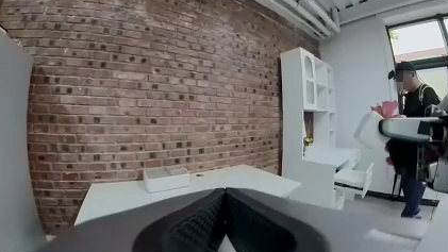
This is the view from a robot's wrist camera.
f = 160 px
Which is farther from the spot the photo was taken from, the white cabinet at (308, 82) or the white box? The white cabinet
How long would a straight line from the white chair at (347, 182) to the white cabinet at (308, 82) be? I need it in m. 1.069 m
